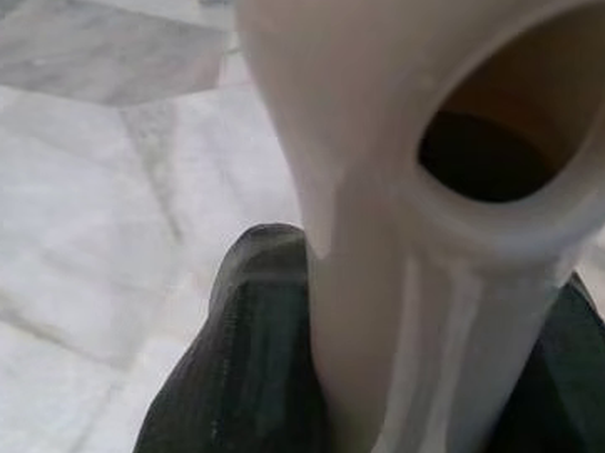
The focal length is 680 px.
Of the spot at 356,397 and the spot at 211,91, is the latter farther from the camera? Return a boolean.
true
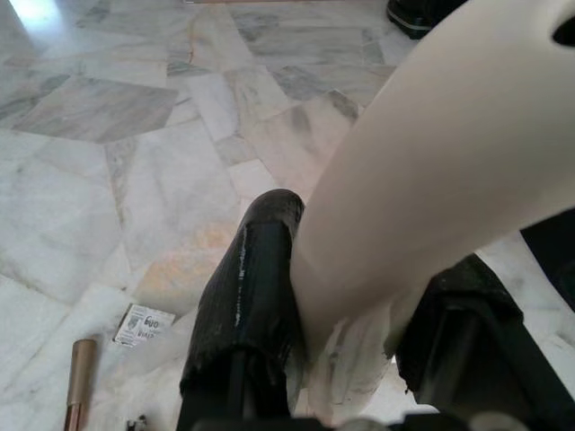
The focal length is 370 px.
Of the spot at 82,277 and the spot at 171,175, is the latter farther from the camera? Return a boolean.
true
